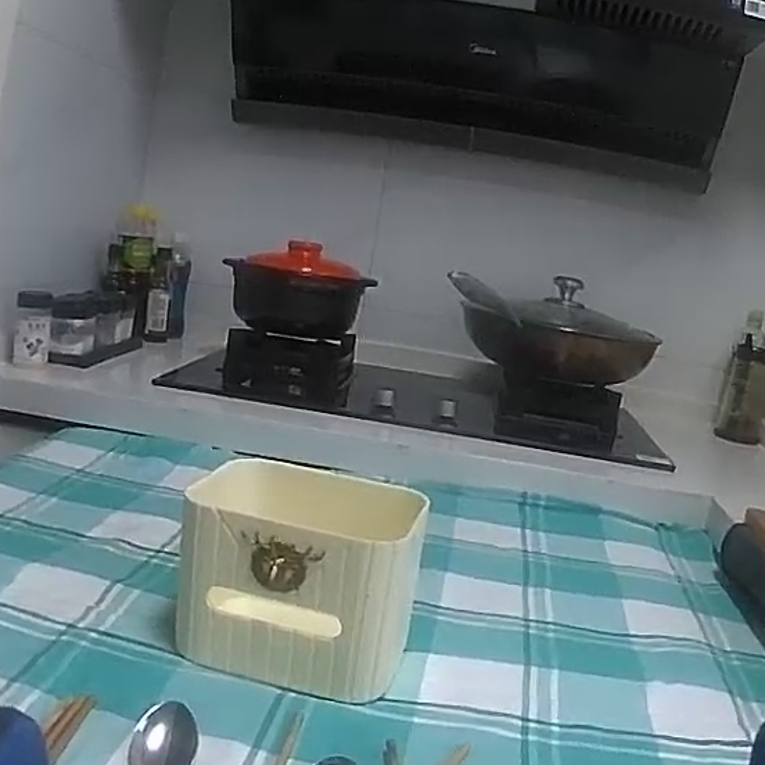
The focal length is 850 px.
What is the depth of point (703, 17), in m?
1.081
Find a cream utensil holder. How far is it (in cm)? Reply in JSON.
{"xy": [298, 566], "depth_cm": 54.7}
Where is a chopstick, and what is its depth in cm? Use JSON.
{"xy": [452, 760], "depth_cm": 51.5}
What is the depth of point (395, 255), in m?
1.565
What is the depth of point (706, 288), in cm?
151.4
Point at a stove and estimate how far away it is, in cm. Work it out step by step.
Pixel: (259, 366)
Opposite edges: (214, 355), (643, 426)
Size in the image = sqrt((643 - 214)^2 + (426 - 355)^2) = 435 px
Actual size: about 70.6 cm
Depth = focal length * actual size / size in the image = 850 * 70.6 / 435 = 138.0 cm
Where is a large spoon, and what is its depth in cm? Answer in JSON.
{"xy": [168, 735], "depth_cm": 46.5}
